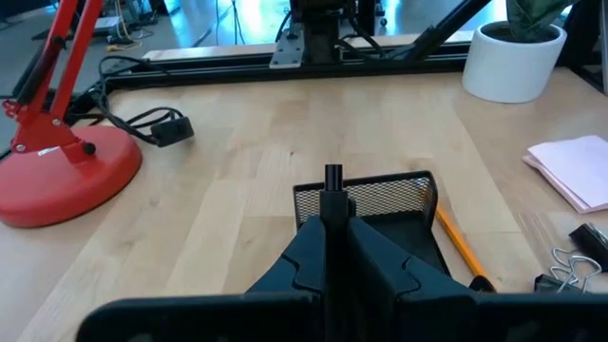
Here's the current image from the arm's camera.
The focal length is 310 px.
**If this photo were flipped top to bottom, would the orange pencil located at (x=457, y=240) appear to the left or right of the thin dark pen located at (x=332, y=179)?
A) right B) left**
A) right

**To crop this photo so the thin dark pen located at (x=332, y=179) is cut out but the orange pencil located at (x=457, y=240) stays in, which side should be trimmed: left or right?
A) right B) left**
B) left

